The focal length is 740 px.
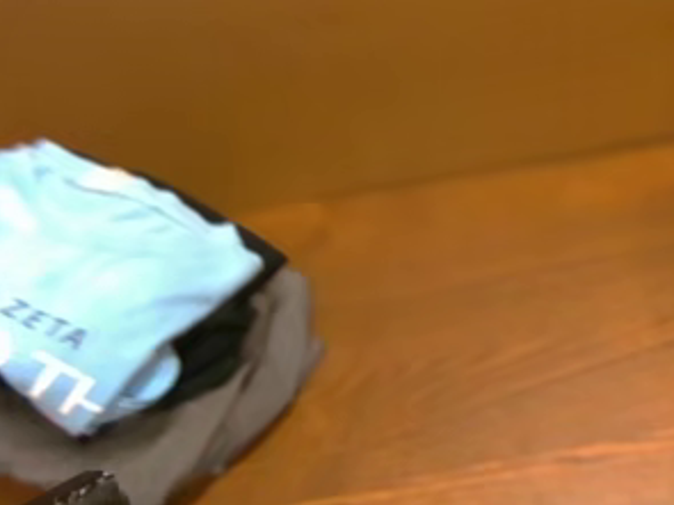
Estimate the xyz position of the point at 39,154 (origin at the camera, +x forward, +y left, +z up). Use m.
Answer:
(0.657, 0.234, 0.080)

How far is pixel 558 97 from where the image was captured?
31.84 inches

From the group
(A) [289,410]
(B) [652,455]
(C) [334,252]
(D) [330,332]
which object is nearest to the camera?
(B) [652,455]

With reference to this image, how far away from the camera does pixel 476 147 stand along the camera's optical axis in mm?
856

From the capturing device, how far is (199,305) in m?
0.620

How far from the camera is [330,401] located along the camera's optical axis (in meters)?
0.713

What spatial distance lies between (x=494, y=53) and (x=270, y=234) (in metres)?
0.323

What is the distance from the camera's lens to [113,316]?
0.579m

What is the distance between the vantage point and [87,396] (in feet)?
1.841

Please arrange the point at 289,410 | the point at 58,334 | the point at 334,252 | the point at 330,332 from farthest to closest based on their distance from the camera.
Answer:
1. the point at 334,252
2. the point at 330,332
3. the point at 289,410
4. the point at 58,334

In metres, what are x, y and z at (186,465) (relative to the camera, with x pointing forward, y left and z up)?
(0.623, 0.116, -0.169)

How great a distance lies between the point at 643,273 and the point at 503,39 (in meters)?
0.285

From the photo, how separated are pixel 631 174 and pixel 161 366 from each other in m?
0.566

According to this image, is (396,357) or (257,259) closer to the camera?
(257,259)

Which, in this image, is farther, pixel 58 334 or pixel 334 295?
pixel 334 295

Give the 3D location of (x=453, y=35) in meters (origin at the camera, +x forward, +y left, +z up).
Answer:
(0.749, -0.119, 0.221)

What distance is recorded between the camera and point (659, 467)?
23.62 inches

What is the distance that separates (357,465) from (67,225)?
307 mm

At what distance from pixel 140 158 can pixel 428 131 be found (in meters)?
0.309

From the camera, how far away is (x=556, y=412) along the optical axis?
0.656 m

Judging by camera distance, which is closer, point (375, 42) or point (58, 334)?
point (58, 334)

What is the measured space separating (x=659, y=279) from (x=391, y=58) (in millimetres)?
361

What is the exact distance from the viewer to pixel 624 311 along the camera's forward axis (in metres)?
0.713
